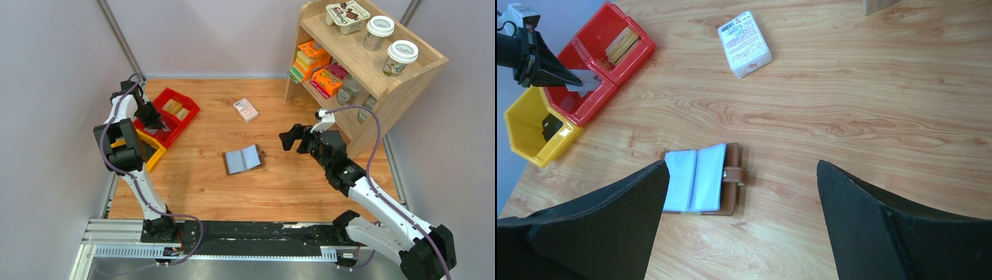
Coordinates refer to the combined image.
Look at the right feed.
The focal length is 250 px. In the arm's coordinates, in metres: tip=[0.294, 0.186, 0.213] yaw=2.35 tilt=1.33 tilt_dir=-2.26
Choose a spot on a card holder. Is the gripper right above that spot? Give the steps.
Card holder: at (702, 178)
Spot straight below the gripper: (801, 213)
Gap right in the image ≈ -0.138 m
Gap up in the image ≈ 0.057 m
Image right, in the arm's axes = (cos(yaw), sin(yaw)) = (cos(2.35), sin(2.35)) = (-0.703, 0.711)
Image up, in the arm's axes = (-sin(yaw), cos(yaw)) = (-0.711, -0.703)
Move = gap right · image right + gap up · image up = -0.138 · (-0.703, 0.711) + 0.057 · (-0.711, -0.703) = (0.056, -0.138) m
Goal = tip + move = (0.294, 0.186) + (0.056, -0.138) = (0.350, 0.048) m
Distance to move = √(0.056² + (-0.138)²) = 0.149 m
Lined up (within 0.02 m)? 0.149 ≥ 0.02, so no
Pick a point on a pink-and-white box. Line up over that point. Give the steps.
Pink-and-white box: at (745, 36)
Spot straight below the gripper: (801, 213)
Gap right in the image ≈ -0.057 m
Gap up in the image ≈ 0.291 m
Image right, in the arm's axes = (cos(yaw), sin(yaw)) = (cos(2.35), sin(2.35)) = (-0.703, 0.711)
Image up, in the arm's axes = (-sin(yaw), cos(yaw)) = (-0.711, -0.703)
Move = gap right · image right + gap up · image up = -0.057 · (-0.703, 0.711) + 0.291 · (-0.711, -0.703) = (-0.167, -0.245) m
Goal = tip + move = (0.294, 0.186) + (-0.167, -0.245) = (0.127, -0.059) m
Distance to move = √((-0.167)² + (-0.245)²) = 0.297 m
Lined up before moving (within 0.02 m)? 0.297 ≥ 0.02, so no
